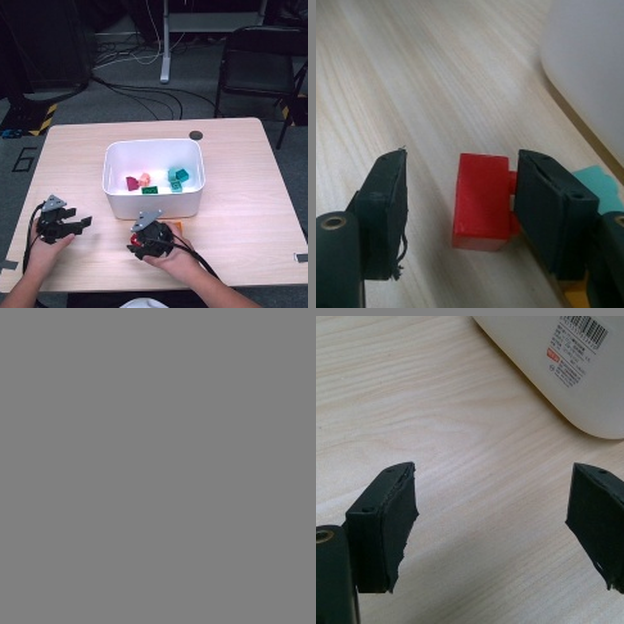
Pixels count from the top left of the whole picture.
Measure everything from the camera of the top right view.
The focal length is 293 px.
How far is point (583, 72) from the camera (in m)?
0.129
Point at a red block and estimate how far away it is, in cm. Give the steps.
Location: (480, 205)
Edge pixels: (456, 200), (511, 204)
Size in the image = sqrt((511 - 456)**2 + (204 - 200)**2) = 55 px
Actual size ~ 1.8 cm
Depth = focal length * actual size / size in the image = 293 * 1.8 / 55 = 9.6 cm
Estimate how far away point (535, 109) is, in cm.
15.9
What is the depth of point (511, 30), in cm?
18.6
